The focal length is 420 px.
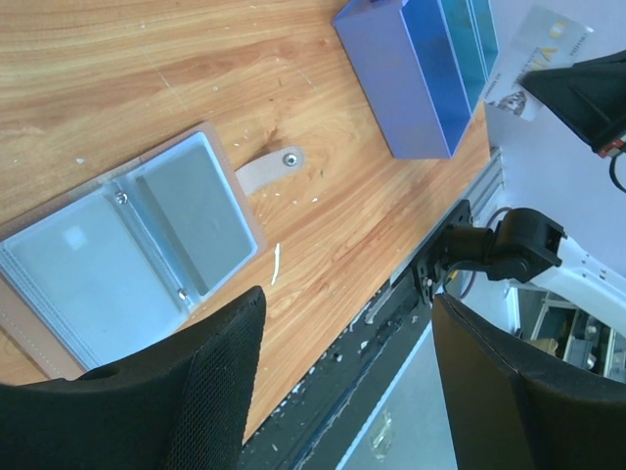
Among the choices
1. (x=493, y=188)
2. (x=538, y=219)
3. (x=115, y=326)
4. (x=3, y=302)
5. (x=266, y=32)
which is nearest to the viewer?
(x=3, y=302)

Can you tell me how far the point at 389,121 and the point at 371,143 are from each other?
0.03 meters

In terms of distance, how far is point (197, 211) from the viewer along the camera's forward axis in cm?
28.2

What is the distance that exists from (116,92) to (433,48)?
31.4 centimetres

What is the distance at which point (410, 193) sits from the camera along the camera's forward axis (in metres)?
0.52

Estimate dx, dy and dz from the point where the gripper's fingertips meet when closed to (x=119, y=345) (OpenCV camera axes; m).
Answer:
(-0.121, 0.042, 0.097)

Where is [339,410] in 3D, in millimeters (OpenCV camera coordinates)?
(28, 178, 425)

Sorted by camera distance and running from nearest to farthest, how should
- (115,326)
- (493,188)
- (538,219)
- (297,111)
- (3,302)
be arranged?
(3,302), (115,326), (297,111), (538,219), (493,188)

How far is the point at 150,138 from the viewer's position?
0.27 metres

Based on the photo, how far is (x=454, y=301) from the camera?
0.12 m

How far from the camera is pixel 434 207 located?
0.58 metres

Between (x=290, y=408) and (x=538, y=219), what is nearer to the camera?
(x=290, y=408)

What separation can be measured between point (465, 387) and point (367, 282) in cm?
35.8

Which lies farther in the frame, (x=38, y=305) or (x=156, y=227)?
(x=156, y=227)

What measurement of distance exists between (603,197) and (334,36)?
0.62m

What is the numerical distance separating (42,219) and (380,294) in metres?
0.34

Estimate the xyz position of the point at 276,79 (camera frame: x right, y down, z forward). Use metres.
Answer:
(-0.028, -0.123, 0.341)

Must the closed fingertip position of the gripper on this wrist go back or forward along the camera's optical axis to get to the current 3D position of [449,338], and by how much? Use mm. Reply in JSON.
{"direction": "back", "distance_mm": 33}

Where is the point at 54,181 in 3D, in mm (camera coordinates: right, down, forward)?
(-132, -27, 228)

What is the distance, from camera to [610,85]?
12.31 inches

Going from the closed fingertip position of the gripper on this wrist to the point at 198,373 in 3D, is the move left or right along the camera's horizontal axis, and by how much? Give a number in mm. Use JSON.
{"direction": "left", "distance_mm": 35}

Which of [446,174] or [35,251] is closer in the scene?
[35,251]

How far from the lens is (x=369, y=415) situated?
1.540ft

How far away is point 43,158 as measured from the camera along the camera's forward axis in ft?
0.74

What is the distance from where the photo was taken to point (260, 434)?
349mm

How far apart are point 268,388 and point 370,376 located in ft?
0.50

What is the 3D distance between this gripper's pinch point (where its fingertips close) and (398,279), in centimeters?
37.8
